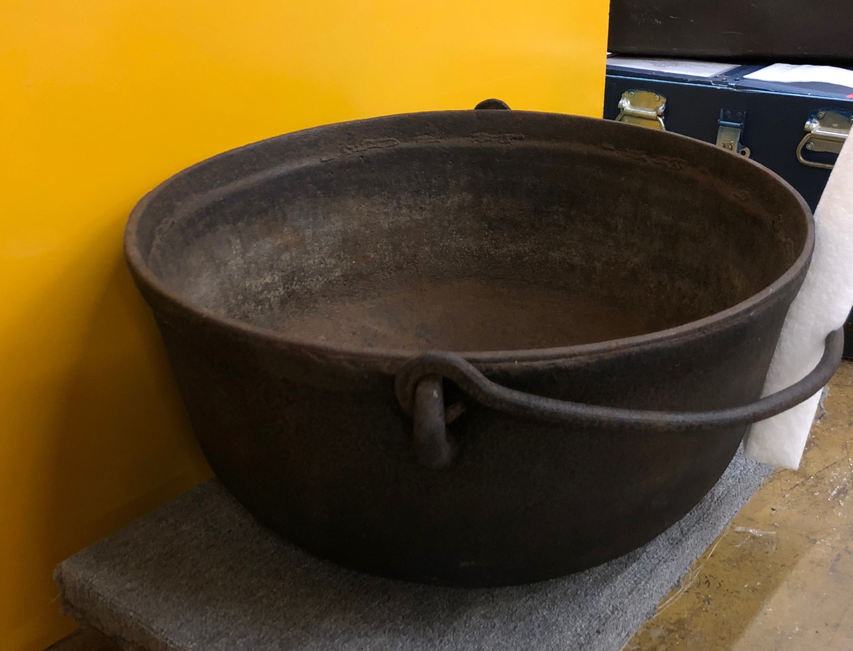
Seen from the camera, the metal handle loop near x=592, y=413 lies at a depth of 78.0 centimetres.
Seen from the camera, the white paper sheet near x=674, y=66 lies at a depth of 169.9 centimetres.
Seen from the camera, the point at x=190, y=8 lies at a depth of 103.9 centimetres.
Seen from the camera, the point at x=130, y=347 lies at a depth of 107.1 centimetres.
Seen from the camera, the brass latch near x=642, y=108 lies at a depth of 164.3 centimetres.
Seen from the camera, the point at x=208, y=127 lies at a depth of 109.2 centimetres.
